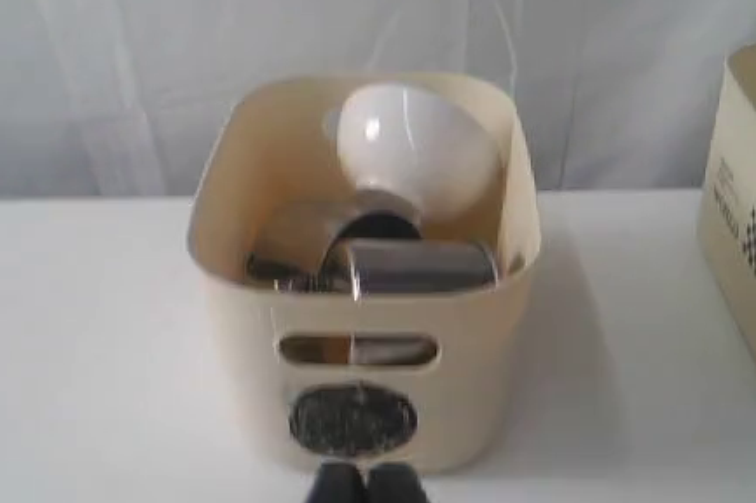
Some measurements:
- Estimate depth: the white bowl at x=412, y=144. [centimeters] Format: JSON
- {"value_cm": 51.0}
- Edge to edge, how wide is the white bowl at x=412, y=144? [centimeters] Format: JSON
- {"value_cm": 6.3}
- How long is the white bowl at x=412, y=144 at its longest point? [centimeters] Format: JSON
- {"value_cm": 10.3}
